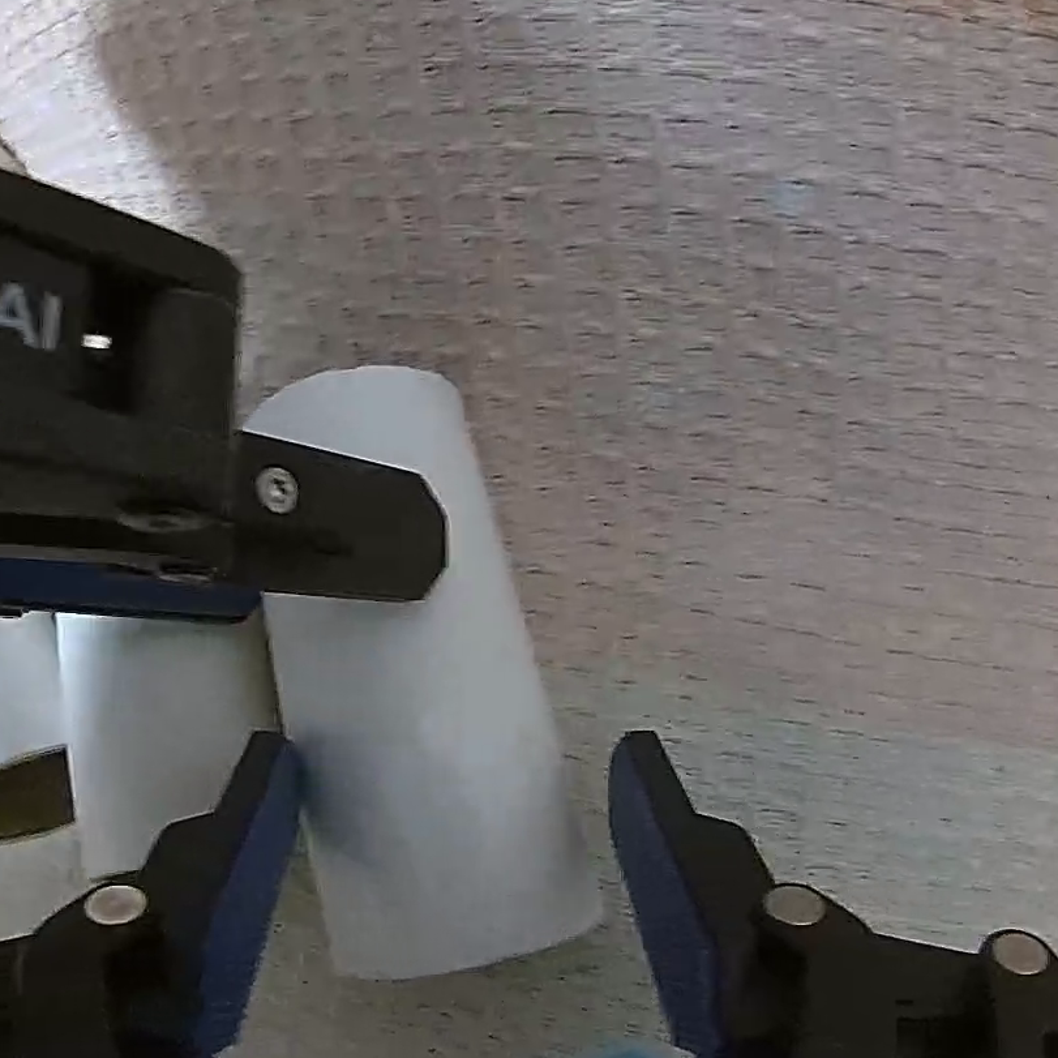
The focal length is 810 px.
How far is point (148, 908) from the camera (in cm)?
7.3
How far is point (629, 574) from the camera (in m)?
0.126
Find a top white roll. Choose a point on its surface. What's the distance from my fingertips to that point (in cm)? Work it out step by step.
Where the fingertips would meet: at (446, 760), depth ≈ 12.9 cm
Top white roll: at (415, 710), depth ≈ 10.8 cm
Forward = object depth - fingertip depth = 10.8 - 12.9 = -2.1 cm
Right of the fingertips ≈ -0.4 cm
Down from the fingertips ≈ -1.3 cm
Distance = √(forward² + right² + down²) = √((-2.1)² + (-0.4)² + (-1.3)²) = 2.5 cm
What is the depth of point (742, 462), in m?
0.120
